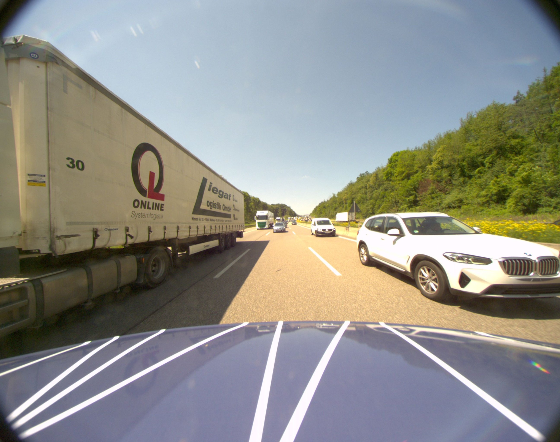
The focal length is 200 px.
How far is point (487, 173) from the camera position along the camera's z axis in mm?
37037

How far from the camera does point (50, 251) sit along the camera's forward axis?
266 centimetres

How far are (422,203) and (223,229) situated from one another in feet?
170

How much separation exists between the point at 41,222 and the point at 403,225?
7.80m

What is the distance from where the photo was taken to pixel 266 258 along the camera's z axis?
907cm

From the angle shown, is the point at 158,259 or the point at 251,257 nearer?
the point at 158,259

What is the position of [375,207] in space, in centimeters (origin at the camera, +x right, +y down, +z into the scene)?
(3592, -615, 7503)

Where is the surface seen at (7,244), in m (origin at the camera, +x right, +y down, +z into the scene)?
(-3.11, 0.24, 2.24)

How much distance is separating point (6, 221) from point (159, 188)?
114 inches

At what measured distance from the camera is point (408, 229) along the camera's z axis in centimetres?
647

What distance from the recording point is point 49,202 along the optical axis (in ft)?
8.78

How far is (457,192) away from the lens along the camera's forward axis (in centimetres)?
4192

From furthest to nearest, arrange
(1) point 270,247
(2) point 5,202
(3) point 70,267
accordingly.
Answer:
1. (1) point 270,247
2. (3) point 70,267
3. (2) point 5,202

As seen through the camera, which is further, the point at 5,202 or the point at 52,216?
the point at 52,216

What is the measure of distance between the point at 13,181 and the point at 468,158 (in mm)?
68390

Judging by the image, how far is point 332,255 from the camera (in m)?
9.17

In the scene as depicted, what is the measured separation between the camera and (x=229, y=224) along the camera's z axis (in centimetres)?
1164

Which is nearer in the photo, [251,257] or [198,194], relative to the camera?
[198,194]

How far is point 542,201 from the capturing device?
24312 mm

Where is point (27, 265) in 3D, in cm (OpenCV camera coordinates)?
(-320, 54, 248)

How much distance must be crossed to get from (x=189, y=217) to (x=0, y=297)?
446cm

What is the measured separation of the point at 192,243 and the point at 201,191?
217 cm

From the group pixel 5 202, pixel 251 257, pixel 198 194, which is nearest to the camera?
pixel 5 202
